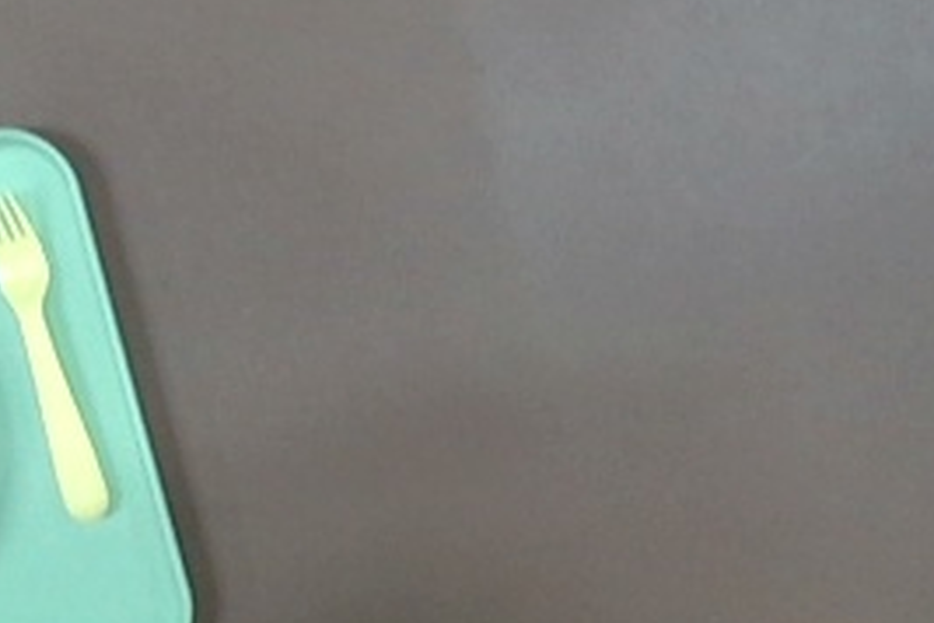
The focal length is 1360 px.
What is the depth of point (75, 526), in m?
0.64
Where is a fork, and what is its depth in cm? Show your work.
Pixel: (15, 253)
Edge pixels: (0, 195), (97, 516)
Size in pixels = sqrt((97 - 0)^2 + (516 - 195)^2) = 335 px
Physical size: about 15.8 cm
Depth = focal length * physical size / size in pixels = 1360 * 15.8 / 335 = 64.1 cm
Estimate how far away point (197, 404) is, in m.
0.64
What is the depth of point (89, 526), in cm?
64.1
